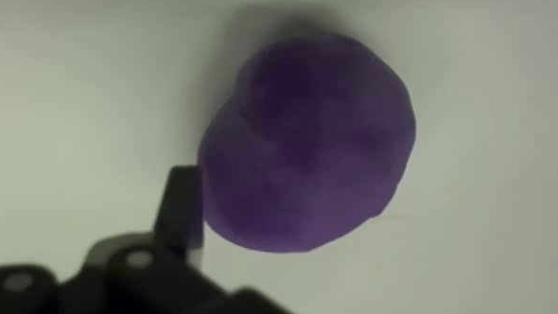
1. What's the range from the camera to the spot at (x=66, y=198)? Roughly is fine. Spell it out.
twenty-eight centimetres
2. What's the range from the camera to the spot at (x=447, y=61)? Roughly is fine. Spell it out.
twenty-eight centimetres
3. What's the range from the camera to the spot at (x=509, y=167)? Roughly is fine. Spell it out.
thirty-one centimetres
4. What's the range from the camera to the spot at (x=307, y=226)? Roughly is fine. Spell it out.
twenty-two centimetres
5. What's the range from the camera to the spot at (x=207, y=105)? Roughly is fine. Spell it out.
twenty-eight centimetres
